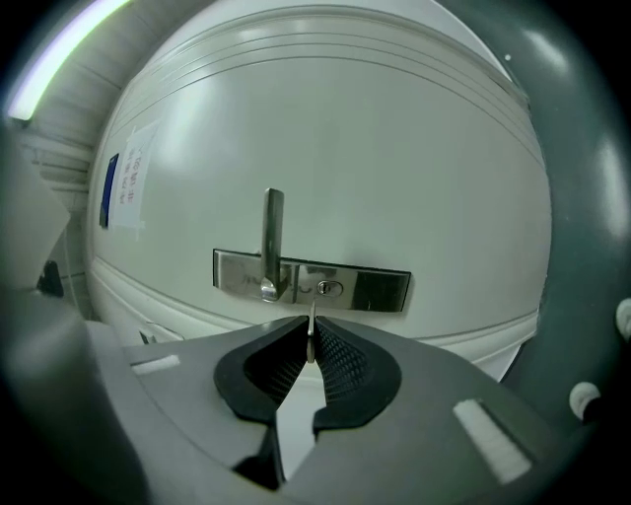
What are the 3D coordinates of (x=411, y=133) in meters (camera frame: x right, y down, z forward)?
(0.167, -0.200, 0.192)

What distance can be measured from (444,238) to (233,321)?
1.300 ft

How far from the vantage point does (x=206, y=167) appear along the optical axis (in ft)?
0.69

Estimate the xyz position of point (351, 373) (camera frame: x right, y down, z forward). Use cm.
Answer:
(1.9, 6.6, 6.4)

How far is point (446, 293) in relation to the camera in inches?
8.50

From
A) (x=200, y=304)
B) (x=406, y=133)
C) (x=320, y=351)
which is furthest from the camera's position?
(x=200, y=304)

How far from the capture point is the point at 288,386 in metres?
0.08

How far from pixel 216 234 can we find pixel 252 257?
0.08 metres

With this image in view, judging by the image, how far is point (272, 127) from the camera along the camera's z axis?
201 millimetres

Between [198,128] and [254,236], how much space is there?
26.6 cm

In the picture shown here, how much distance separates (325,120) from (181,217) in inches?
12.04

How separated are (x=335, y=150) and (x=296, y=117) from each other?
92 mm

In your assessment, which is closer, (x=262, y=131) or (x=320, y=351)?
(x=320, y=351)

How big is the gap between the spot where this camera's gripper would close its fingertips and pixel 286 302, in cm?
11.7

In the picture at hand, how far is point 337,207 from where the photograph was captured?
8.24 inches

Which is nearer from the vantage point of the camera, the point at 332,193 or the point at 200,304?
the point at 332,193

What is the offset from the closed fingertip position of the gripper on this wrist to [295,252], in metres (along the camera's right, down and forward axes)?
(-0.022, -0.048, 0.110)

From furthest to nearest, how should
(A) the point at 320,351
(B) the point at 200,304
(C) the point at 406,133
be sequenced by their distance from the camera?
(B) the point at 200,304, (C) the point at 406,133, (A) the point at 320,351

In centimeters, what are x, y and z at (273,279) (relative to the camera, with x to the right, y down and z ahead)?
(-5.2, 3.8, 18.0)

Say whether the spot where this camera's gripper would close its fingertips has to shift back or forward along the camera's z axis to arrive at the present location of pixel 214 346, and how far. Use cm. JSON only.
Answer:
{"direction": "back", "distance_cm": 5.0}

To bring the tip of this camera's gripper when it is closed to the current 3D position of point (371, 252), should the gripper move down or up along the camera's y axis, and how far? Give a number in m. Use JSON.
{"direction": "up", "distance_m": 0.048}

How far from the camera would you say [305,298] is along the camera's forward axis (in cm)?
21.2

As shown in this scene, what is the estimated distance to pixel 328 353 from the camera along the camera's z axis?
86 millimetres

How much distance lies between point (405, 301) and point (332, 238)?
0.536 feet

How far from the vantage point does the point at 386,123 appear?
0.633 feet

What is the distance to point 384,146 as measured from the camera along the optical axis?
19.7 cm

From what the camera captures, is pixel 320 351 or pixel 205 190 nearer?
pixel 320 351
